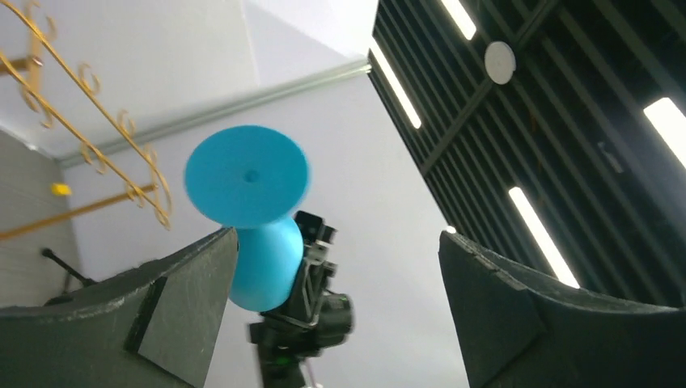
Estimate how much forward motion is left before the fingertips draw level with the rack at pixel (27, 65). In centimeters, please. Answer: ~20 cm
How far apart sideways are the gripper tips and the rack, and in what direction, in centimeters? Answer: 27 cm to the left
